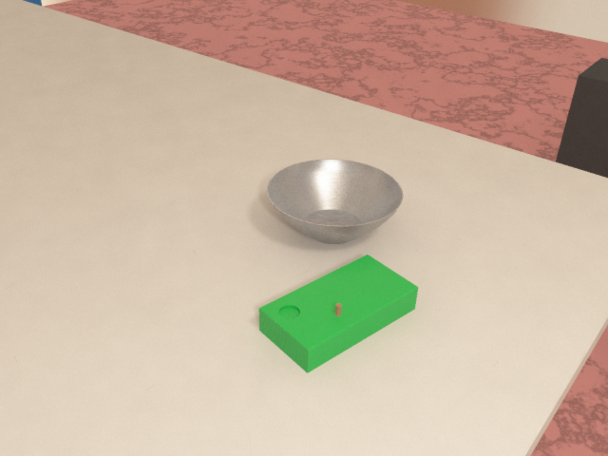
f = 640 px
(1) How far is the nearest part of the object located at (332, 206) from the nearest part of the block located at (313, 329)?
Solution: 1.1 inches
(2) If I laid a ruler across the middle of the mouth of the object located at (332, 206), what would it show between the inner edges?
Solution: 6.3 inches
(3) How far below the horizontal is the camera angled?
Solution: 33°
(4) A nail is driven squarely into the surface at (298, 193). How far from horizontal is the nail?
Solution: 43°
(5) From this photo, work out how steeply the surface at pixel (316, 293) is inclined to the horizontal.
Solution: 0°
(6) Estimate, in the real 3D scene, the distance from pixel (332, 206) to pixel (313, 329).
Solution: 10.2 inches
